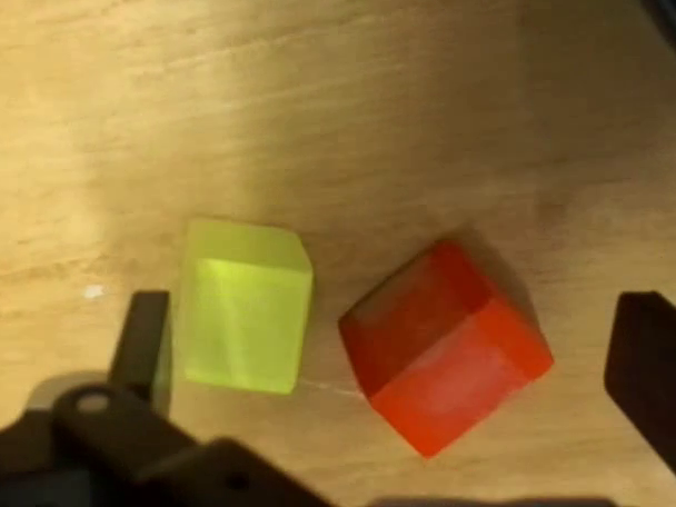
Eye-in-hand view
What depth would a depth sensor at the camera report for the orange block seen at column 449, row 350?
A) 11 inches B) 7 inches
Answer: B)
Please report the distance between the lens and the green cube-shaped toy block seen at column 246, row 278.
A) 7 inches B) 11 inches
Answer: A)
